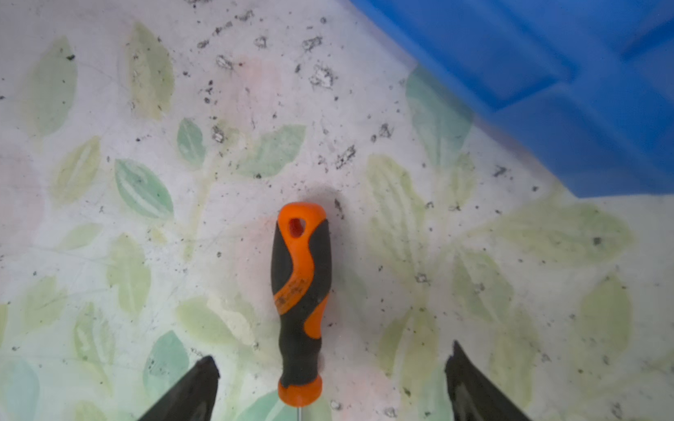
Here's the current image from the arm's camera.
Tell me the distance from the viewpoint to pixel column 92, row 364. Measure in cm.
13.6 cm

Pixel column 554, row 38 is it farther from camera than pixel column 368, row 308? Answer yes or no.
No

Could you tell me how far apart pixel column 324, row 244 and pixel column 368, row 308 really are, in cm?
4.1 cm

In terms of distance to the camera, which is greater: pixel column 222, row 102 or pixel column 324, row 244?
Pixel column 222, row 102

